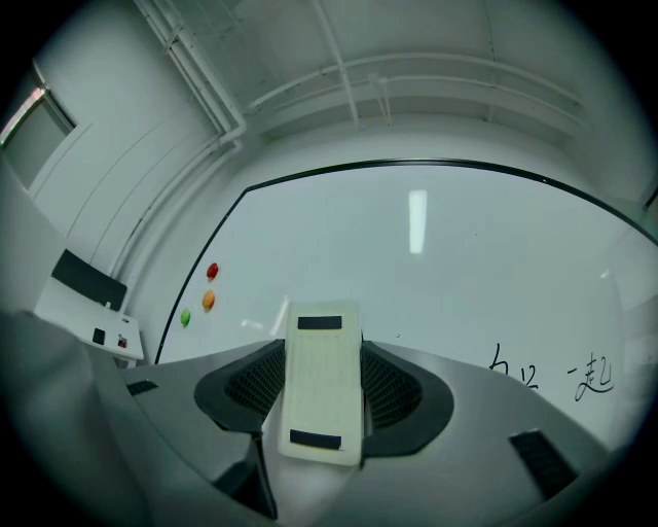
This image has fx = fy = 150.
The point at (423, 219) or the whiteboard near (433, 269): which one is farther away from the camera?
The point at (423, 219).
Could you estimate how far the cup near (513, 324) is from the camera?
Not found.
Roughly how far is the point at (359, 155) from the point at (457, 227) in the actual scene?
40.0 inches.
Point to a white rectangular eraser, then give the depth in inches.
(323, 381), 3.2 inches
